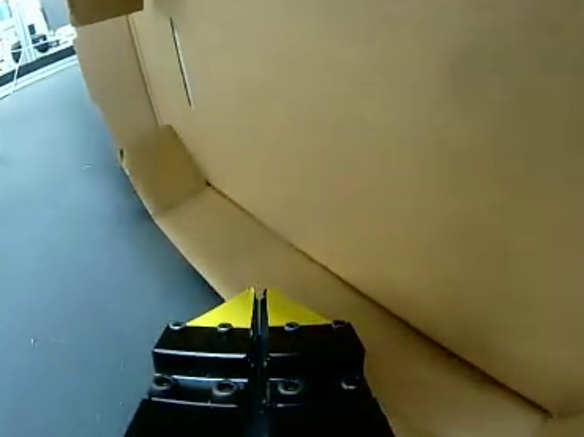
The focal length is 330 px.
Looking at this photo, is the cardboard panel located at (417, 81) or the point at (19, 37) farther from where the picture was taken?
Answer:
The more distant is the point at (19, 37).
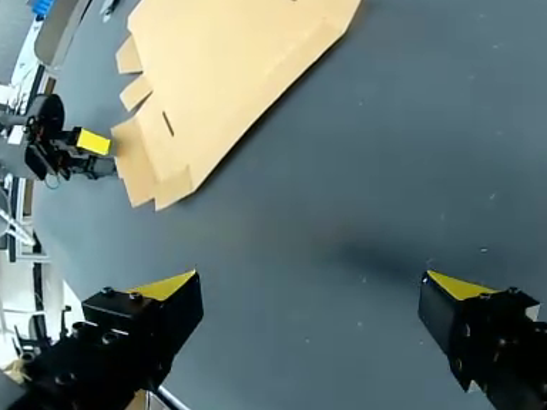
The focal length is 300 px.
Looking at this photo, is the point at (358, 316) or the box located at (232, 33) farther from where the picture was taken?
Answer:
The more distant is the box located at (232, 33).
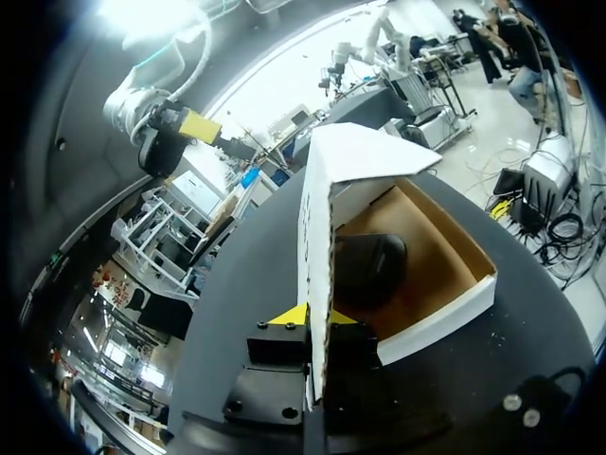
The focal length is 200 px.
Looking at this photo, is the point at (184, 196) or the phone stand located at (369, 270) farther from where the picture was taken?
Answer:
The more distant is the point at (184, 196).
